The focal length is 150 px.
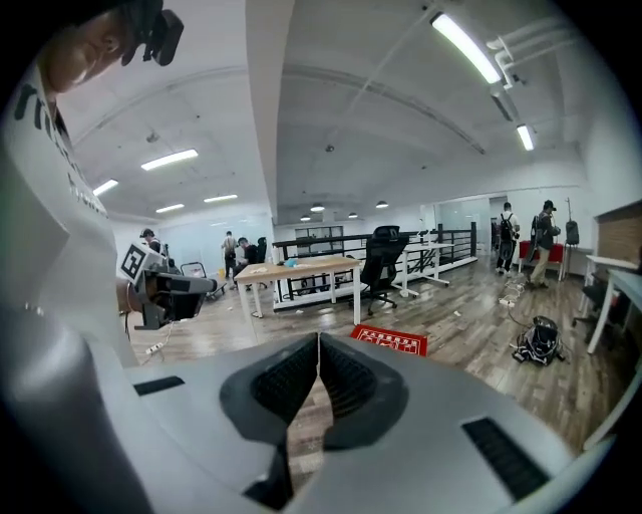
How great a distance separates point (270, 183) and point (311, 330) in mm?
2608

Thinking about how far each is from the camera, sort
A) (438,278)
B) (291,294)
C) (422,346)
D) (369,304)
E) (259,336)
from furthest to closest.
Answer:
1. (438,278)
2. (291,294)
3. (369,304)
4. (259,336)
5. (422,346)

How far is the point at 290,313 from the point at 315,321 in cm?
42.8

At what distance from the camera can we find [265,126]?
1111 mm

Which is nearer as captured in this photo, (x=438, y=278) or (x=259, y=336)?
(x=259, y=336)

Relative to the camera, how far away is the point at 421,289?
2.351 metres

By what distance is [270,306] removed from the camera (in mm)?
2262

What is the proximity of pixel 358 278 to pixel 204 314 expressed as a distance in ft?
8.002

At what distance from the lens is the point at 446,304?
170.0 centimetres

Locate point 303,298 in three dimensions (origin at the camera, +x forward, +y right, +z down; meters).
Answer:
(2.311, -0.263, 0.611)

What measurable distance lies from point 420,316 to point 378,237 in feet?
3.644

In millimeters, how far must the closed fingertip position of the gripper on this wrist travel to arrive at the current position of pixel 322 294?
2368

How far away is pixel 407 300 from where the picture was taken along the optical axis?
6.703 ft

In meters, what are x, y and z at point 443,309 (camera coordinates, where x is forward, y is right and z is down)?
(1.595, 1.603, 0.652)

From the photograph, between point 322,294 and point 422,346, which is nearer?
point 422,346

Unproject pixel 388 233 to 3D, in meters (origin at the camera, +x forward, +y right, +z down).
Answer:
(1.477, 0.707, -0.270)

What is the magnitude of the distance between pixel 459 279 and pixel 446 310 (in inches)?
61.44

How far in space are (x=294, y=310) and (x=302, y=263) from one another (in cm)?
88.4

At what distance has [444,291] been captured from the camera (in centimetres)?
209.1

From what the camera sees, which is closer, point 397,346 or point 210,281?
point 210,281

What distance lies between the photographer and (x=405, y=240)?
59.49 inches

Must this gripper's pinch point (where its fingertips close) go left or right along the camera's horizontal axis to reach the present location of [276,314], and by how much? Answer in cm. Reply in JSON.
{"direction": "left", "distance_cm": 60.7}

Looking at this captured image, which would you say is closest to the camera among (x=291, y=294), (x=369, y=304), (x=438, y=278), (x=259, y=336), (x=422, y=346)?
(x=422, y=346)

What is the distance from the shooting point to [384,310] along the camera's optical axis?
6.118 feet

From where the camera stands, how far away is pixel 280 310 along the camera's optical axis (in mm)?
2113

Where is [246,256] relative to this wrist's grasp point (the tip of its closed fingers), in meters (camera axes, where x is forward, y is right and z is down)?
(2.947, -1.577, -0.117)
